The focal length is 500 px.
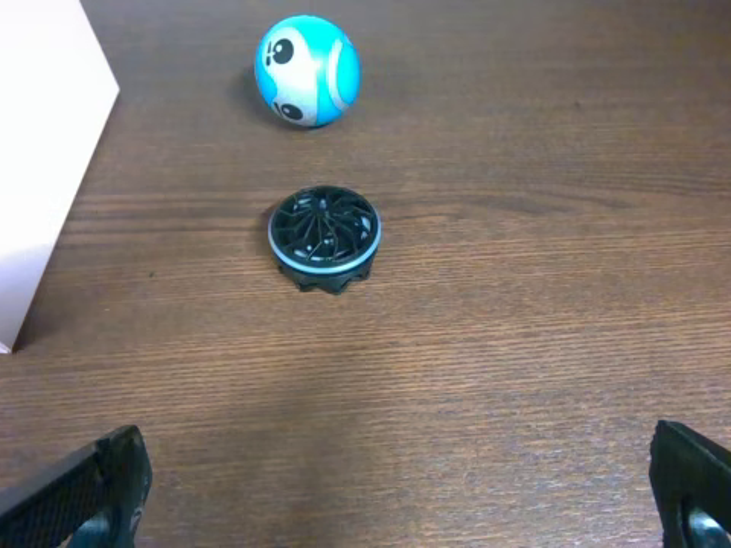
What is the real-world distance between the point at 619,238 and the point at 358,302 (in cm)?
14.8

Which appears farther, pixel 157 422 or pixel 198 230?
pixel 198 230

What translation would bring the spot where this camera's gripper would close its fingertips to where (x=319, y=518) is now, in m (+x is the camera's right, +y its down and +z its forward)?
(-0.021, 0.057, 0.091)

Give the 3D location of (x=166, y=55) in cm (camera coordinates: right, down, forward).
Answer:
(-14.1, -15.6, 35.5)

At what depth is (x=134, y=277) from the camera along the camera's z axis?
0.25 meters

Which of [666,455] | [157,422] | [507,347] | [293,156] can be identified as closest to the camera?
[666,455]

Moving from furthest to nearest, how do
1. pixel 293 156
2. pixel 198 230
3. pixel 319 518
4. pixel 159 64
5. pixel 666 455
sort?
pixel 159 64, pixel 293 156, pixel 198 230, pixel 319 518, pixel 666 455

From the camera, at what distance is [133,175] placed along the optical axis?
0.938 feet

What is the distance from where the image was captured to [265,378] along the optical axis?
8.54 inches

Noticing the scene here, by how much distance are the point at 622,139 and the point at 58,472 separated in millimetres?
336

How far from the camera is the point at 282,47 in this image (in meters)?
0.27

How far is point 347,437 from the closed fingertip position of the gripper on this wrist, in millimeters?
113

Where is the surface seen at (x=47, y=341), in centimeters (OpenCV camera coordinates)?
(-14.3, 3.1, 22.7)

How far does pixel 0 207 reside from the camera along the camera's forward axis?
216 mm

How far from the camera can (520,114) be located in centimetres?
32.2

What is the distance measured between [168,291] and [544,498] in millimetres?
190

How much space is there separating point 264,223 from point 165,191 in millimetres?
62

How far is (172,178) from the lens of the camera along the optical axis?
0.28 metres

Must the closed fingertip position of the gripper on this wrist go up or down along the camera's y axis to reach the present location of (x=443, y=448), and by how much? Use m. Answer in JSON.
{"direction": "down", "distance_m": 0.037}

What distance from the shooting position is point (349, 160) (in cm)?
29.5

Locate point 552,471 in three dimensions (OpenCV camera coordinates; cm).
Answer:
(7.5, 7.9, 19.5)

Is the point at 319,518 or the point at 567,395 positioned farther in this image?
the point at 567,395

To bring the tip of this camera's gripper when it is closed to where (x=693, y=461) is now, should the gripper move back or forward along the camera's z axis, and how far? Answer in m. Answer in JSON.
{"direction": "back", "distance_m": 0.021}

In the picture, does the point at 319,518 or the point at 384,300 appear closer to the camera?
the point at 319,518

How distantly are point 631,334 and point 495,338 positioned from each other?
0.07m

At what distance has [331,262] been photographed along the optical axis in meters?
0.22

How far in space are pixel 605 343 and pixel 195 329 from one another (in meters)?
0.19
